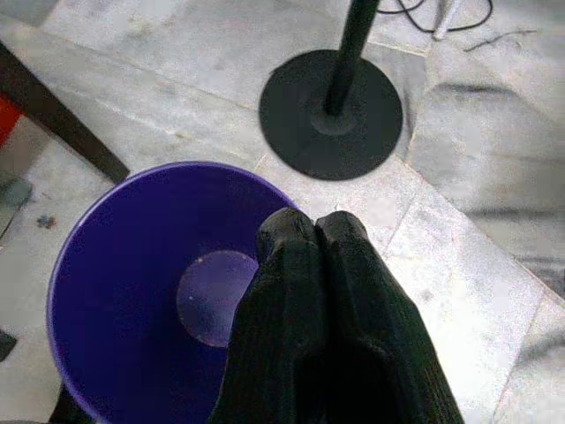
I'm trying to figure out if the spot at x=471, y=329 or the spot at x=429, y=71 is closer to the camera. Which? the spot at x=471, y=329
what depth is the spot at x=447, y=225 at 0.693 meters
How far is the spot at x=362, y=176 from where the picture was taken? 0.701 meters
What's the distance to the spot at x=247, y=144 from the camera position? 0.722 meters
